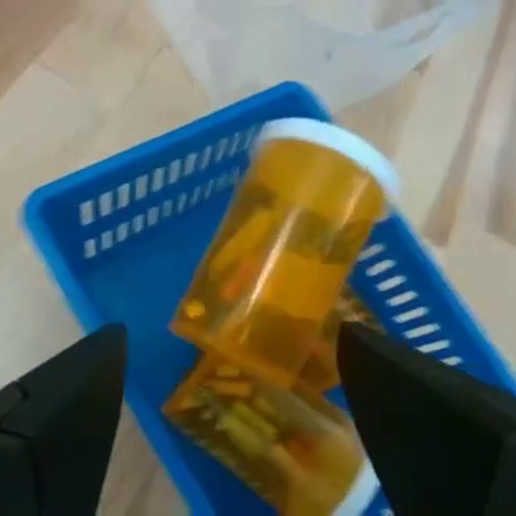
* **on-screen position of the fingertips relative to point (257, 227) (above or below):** below
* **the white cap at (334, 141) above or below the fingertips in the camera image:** above
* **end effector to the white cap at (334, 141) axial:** 4.4 cm
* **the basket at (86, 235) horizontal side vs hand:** left
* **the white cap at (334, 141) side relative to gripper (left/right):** right
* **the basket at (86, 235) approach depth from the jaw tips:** 6.5 cm
